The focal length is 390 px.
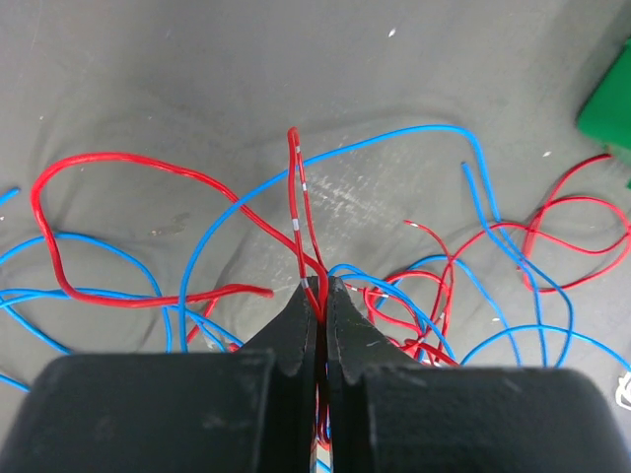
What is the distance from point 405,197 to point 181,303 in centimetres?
11.4

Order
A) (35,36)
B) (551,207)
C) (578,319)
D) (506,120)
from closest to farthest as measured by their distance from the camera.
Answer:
(35,36)
(506,120)
(551,207)
(578,319)

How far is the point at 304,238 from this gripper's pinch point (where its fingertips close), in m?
0.037

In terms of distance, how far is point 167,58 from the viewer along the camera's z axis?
0.134 metres

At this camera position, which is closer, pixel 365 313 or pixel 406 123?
pixel 406 123

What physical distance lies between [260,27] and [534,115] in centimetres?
13.2

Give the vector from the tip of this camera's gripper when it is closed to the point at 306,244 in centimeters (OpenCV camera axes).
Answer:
(-0.8, -1.6, 3.2)

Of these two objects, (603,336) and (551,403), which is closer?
(551,403)

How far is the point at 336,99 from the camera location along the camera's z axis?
15.5 centimetres

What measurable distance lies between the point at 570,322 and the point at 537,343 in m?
0.026

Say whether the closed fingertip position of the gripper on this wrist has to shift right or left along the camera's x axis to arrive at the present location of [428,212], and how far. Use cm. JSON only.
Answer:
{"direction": "right", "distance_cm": 5.3}

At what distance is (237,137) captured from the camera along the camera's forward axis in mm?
152

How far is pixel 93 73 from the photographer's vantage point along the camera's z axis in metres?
0.130

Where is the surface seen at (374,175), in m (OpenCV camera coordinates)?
(0.024, -0.028, 0.175)

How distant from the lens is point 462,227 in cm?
20.2

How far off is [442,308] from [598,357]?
16.8 centimetres

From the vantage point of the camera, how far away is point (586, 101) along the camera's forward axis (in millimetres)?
185

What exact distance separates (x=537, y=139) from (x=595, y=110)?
26 mm

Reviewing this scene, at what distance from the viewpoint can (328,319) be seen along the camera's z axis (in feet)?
0.325

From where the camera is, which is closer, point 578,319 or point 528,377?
point 528,377

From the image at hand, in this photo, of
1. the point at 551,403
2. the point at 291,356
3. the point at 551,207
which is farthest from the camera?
the point at 551,207

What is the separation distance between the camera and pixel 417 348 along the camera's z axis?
0.227m

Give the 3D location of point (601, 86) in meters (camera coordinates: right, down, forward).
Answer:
(0.132, -0.071, 0.178)

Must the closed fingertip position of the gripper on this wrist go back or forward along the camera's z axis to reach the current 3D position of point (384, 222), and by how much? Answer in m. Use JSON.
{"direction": "forward", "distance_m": 0.039}

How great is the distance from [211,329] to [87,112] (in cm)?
10.9

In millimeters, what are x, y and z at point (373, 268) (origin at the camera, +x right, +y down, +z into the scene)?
(27, 16, 199)

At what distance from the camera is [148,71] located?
134 mm
